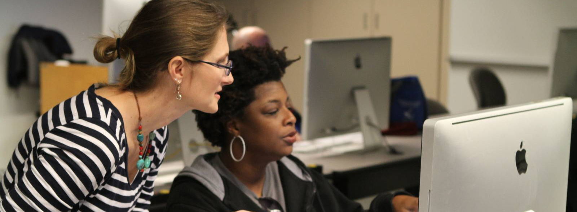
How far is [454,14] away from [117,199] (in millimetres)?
3998

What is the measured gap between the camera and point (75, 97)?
107cm

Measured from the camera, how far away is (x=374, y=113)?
8.80ft

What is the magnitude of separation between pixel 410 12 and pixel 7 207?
168 inches

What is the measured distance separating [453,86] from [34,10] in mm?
4277

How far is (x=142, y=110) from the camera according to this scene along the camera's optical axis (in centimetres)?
113

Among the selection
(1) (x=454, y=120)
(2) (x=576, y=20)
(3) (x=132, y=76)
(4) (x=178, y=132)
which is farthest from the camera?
(2) (x=576, y=20)

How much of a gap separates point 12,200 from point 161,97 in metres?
0.33

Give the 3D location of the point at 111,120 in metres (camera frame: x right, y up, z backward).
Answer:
(-0.33, -0.03, -1.04)

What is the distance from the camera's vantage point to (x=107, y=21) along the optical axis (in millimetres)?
2135

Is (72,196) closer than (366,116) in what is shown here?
Yes

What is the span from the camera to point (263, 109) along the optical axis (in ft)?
4.84

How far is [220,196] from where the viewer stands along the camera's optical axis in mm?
1287

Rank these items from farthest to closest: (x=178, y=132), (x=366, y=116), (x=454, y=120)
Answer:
(x=366, y=116) → (x=178, y=132) → (x=454, y=120)

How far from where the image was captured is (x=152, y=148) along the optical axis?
1.28 metres

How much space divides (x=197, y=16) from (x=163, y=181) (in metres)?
1.07

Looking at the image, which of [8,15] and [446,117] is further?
[8,15]

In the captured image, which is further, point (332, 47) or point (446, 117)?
point (332, 47)

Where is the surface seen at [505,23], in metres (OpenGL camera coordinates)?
(1.75, 0.67, -4.54)

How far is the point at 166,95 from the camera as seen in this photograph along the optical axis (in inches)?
45.2

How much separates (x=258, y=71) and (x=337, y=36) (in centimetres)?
409

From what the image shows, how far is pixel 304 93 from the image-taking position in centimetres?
237

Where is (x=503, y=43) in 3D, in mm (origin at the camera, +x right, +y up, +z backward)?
(1739, 503, -4547)
